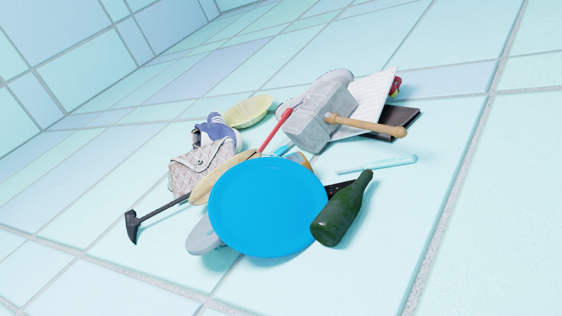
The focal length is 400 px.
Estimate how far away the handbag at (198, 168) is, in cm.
100.6
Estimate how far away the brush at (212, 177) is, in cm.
91.5
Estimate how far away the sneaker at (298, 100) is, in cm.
106.6
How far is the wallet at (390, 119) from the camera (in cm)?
90.5
